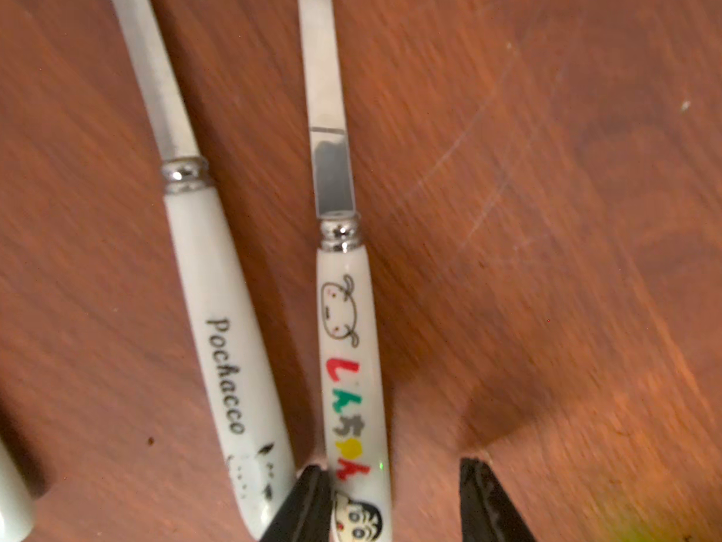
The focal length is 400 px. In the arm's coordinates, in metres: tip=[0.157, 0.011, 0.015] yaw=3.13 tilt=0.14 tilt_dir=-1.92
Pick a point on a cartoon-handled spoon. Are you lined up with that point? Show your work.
Cartoon-handled spoon: at (216, 294)
Going straight down, the gripper lands at: (405, 472)
Offset right in the picture: about -0.037 m
Offset up in the picture: about 0.050 m
Picture right, in the arm's axes = (cos(yaw), sin(yaw)) = (cos(3.13), sin(3.13)) = (-1.000, 0.012)
Picture up, in the arm's axes = (-sin(yaw), cos(yaw)) = (-0.012, -1.000)
Move = offset right * picture right + offset up * picture up = -0.037 * (-1.000, 0.012) + 0.050 * (-0.012, -1.000) = (0.036, -0.050) m
Target = tip + move = (0.157, 0.011) + (0.036, -0.050) = (0.193, -0.039) m
Distance to move = sqrt(0.036^2 + (-0.050)^2) = 0.062 m
Lined up (within 0.02 m)? 0.062 >= 0.02, so no
